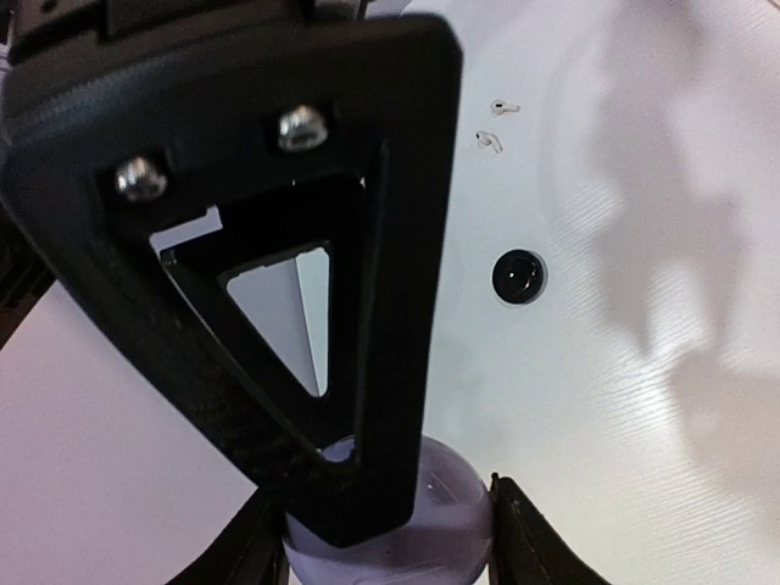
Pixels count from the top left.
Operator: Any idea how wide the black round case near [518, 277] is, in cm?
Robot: 4.8 centimetres, roughly.
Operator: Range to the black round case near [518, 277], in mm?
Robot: Close to 354 millimetres.
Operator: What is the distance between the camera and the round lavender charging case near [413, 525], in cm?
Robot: I'd say 7.3 centimetres.
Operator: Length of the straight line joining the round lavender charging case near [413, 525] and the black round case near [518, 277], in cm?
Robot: 30.7 centimetres
